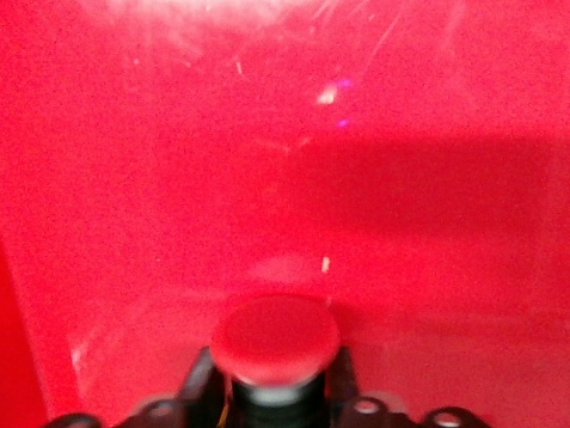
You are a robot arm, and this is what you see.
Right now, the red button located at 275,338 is 4.1 centimeters from the gripper tips.
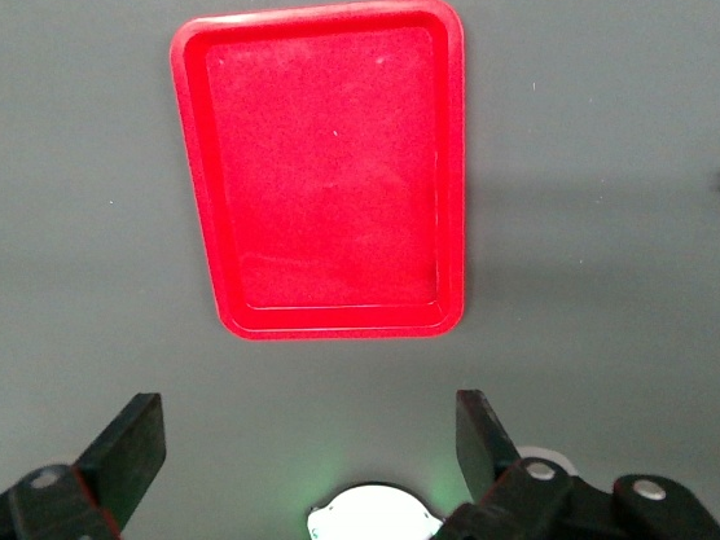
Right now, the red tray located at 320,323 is 40.2 centimeters from the gripper tips.
